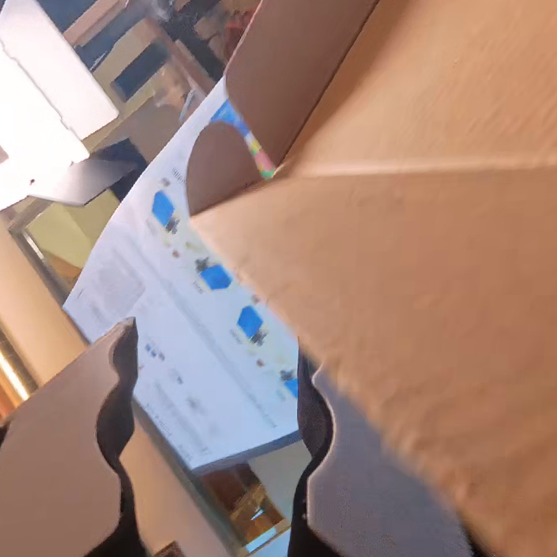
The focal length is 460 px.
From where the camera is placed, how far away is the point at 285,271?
0.445 ft

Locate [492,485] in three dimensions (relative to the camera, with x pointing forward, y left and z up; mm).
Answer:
(55, -26, -26)

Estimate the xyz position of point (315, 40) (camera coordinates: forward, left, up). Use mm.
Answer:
(279, -16, 118)

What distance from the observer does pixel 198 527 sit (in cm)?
354.2

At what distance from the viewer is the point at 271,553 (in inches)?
136.14

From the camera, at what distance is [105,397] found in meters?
0.09

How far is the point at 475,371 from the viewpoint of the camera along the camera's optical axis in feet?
0.22

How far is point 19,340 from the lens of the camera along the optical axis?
391.2 centimetres

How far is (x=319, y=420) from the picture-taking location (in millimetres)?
99

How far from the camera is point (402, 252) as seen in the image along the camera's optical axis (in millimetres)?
106

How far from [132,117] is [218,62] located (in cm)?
41.3

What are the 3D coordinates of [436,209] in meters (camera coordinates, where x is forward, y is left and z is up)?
(0.112, -0.033, 0.013)

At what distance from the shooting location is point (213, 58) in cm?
210.2
